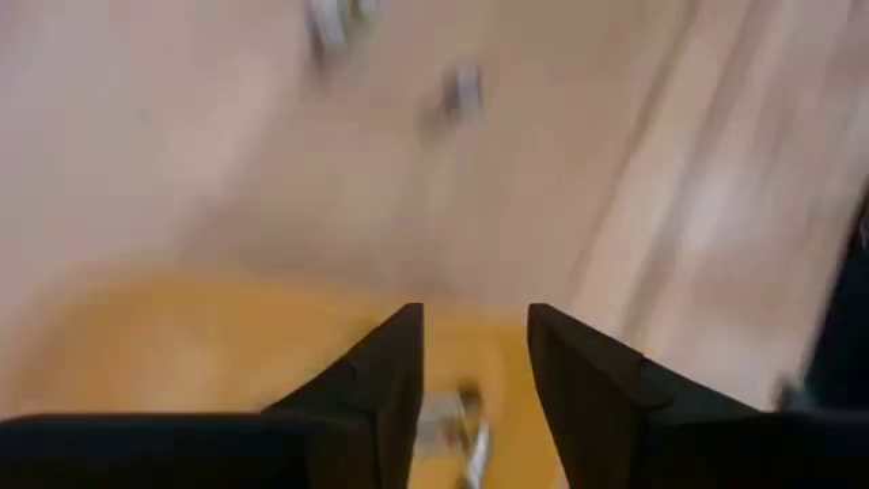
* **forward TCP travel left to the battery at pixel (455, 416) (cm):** 9.6
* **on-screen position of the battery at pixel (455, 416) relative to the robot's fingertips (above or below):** below
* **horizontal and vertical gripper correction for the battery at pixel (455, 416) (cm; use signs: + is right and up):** (-0.1, -11.0)
